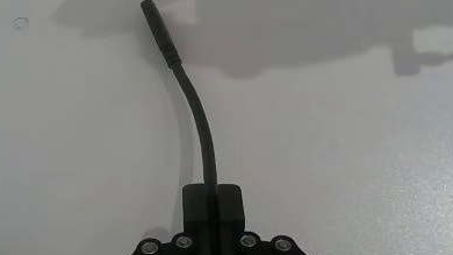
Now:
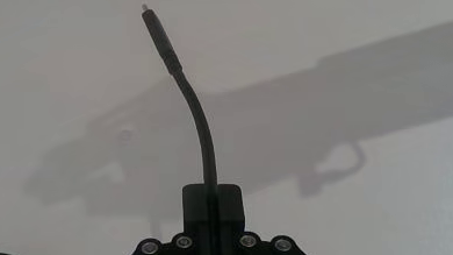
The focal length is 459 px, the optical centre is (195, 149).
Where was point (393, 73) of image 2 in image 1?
out of view
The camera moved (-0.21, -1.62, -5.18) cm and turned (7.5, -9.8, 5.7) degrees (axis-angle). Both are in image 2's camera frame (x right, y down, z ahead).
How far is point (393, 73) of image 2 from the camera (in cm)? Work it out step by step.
Match in image 1: out of view, so can't triangulate
Depth ≈ 27.3 cm
